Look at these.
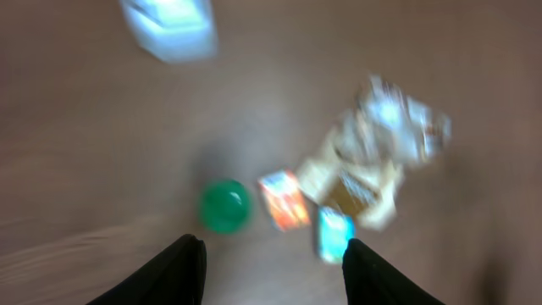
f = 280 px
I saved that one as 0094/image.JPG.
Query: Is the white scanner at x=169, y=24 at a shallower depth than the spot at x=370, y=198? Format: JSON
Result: {"estimate": true}
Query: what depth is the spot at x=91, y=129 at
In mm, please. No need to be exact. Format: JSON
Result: {"estimate_mm": 370}
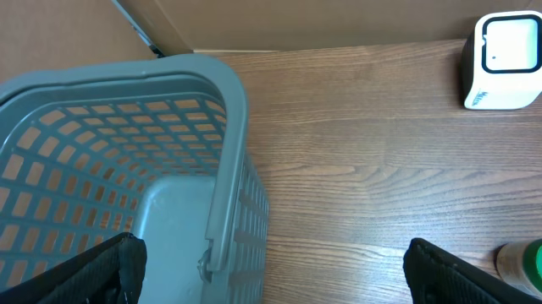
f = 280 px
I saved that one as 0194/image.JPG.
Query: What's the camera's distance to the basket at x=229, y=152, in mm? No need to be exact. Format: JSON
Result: {"estimate_mm": 196}
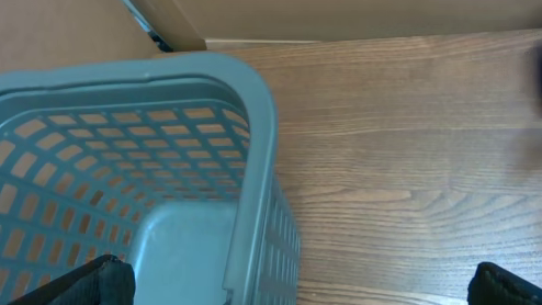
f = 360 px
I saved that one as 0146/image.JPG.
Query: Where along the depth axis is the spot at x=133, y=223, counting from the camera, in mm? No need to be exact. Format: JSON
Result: {"estimate_mm": 492}
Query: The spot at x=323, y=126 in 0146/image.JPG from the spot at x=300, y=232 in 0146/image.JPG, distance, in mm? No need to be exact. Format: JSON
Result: {"estimate_mm": 159}
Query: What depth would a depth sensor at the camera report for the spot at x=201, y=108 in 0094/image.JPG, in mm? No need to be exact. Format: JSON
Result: {"estimate_mm": 395}
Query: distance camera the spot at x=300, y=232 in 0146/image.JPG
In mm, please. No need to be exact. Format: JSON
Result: {"estimate_mm": 468}
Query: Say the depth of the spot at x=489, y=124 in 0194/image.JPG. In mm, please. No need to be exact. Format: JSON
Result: {"estimate_mm": 432}
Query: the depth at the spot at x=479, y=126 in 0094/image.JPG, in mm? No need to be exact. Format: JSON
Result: {"estimate_mm": 465}
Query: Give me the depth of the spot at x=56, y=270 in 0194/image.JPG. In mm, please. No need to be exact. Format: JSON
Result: {"estimate_mm": 65}
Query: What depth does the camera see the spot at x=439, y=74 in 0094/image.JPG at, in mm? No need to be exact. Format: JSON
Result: {"estimate_mm": 458}
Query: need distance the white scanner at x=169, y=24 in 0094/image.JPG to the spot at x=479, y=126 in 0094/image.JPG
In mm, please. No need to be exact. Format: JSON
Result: {"estimate_mm": 516}
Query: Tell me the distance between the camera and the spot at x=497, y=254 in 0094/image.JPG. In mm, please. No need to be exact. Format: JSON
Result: {"estimate_mm": 458}
